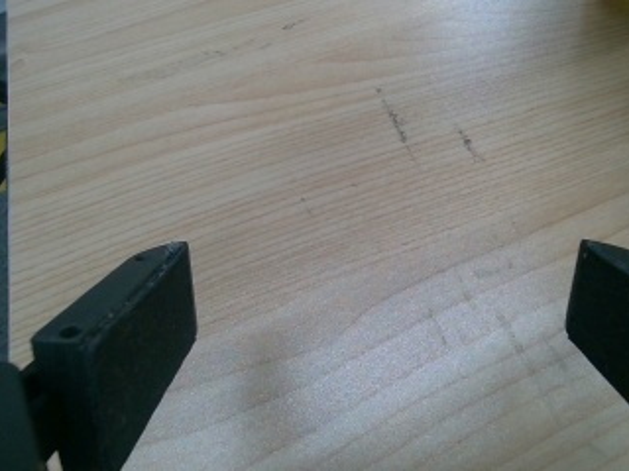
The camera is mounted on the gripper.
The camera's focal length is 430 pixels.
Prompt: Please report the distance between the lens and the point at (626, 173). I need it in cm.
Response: Roughly 14.0 cm from the viewpoint.

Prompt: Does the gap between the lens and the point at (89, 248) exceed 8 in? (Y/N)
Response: N

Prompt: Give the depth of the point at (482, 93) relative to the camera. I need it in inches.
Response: Looks like 6.4 in.

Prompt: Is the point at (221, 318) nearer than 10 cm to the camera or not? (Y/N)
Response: N

